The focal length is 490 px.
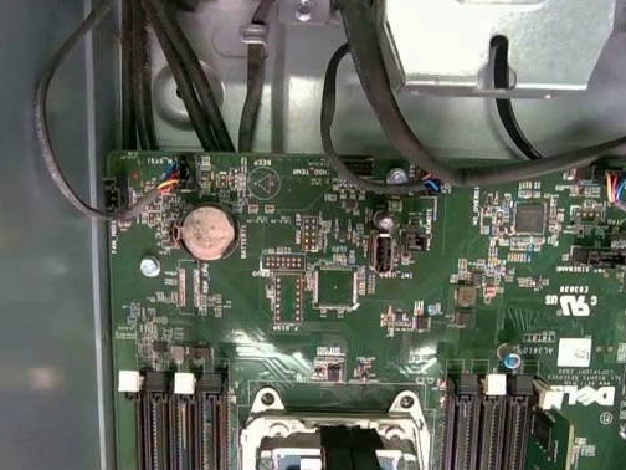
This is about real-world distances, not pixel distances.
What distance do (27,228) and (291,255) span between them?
0.089m

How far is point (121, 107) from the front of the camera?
19.9 centimetres

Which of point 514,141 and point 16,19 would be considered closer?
point 16,19

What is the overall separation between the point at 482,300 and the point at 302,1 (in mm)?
135

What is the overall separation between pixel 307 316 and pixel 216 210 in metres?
0.054

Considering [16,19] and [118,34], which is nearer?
[16,19]

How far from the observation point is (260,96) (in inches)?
7.83

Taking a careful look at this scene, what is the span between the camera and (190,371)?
183mm

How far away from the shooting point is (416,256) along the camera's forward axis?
190mm

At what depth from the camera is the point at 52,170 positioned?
0.149m

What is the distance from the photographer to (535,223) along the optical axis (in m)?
0.187

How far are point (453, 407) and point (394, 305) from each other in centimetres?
4.7

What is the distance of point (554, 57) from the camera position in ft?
0.337

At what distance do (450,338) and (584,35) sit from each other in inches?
4.81

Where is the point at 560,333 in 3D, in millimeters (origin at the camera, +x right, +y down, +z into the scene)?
(99, 39, 191)

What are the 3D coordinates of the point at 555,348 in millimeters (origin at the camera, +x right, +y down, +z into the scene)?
(97, 45, 192)

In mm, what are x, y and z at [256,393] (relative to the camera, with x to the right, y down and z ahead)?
(-23, 64, 195)

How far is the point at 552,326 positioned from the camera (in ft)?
0.627

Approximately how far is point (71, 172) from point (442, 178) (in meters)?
0.124

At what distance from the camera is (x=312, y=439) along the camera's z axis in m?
0.178
